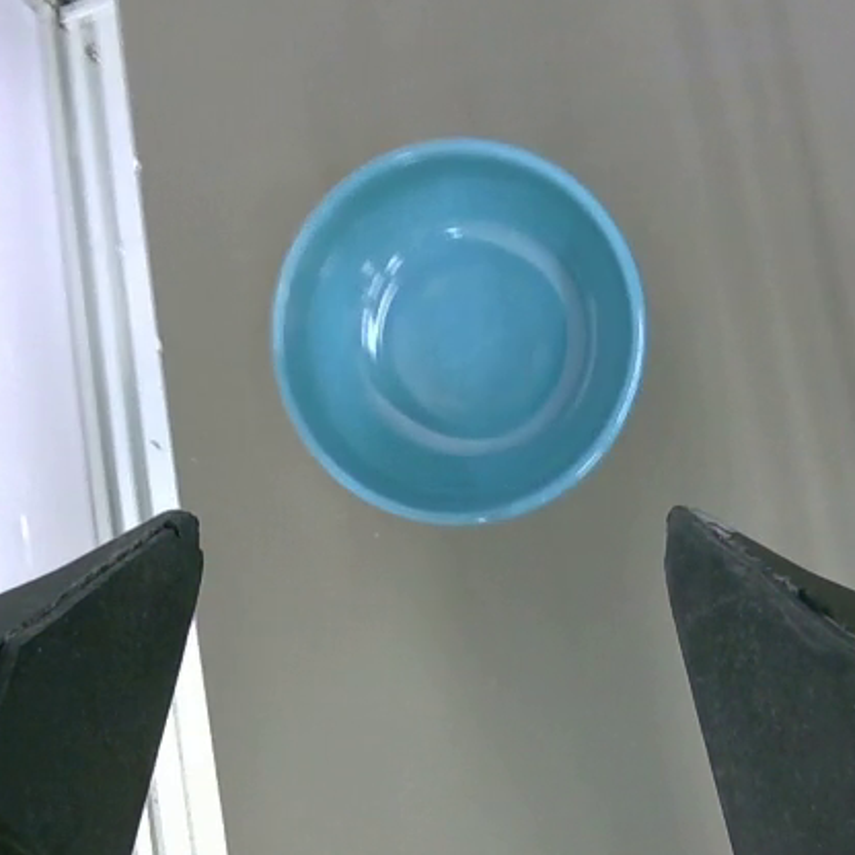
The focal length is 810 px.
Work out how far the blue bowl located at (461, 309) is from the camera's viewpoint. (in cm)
28.7 cm
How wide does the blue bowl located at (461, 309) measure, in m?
0.117 m
